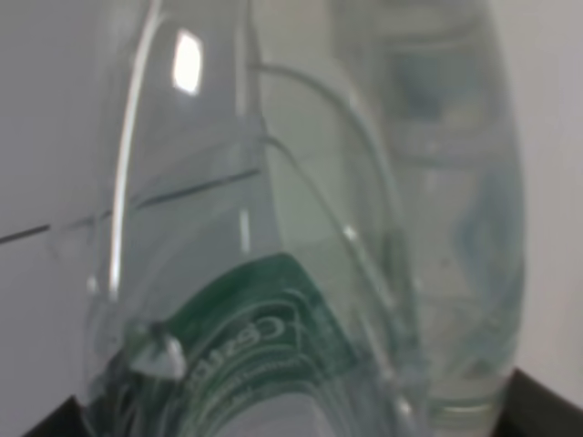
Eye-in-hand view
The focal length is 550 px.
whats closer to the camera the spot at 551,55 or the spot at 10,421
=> The spot at 551,55
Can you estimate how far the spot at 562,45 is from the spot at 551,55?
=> ~0.4 inches
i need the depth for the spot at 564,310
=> ~12.4 inches
